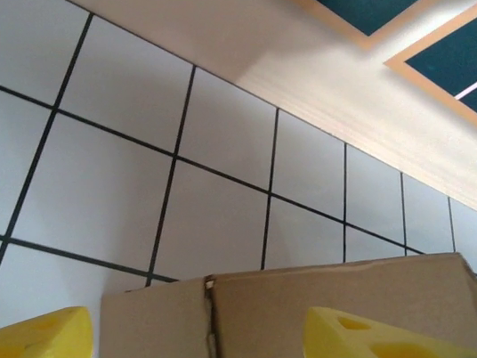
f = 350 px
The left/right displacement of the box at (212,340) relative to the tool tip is 0.2 inches right.
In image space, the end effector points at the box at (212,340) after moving down.
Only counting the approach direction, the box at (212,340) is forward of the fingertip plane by 0.6 inches.
